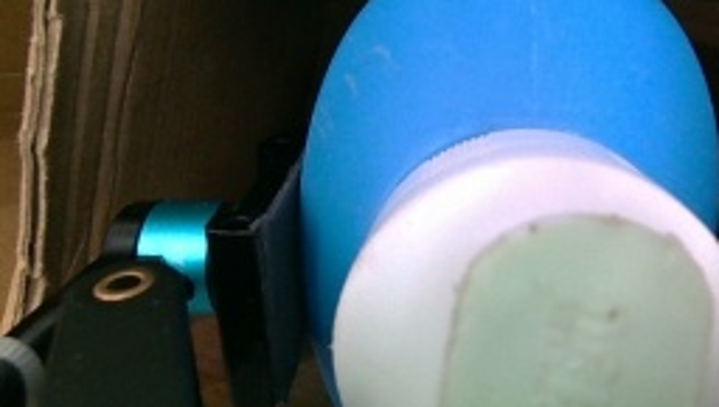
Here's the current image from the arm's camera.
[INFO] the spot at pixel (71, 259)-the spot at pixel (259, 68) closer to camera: spot at pixel (71, 259)
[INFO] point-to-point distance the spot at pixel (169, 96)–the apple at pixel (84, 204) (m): No apple in this image.
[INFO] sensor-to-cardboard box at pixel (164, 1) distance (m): 0.108
